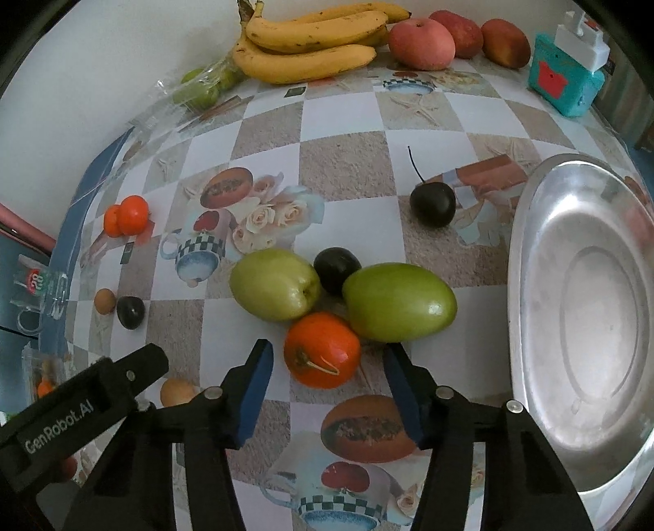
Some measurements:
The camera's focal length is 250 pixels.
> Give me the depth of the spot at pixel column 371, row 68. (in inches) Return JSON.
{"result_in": 7.8}
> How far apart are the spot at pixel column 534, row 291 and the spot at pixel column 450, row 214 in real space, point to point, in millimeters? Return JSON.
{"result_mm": 69}
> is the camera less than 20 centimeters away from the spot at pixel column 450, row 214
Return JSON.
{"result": true}
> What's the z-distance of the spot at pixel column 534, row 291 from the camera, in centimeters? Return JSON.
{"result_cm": 10.9}
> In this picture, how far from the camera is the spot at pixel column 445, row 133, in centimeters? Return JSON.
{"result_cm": 15.1}
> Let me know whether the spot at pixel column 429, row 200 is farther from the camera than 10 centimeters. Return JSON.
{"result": true}
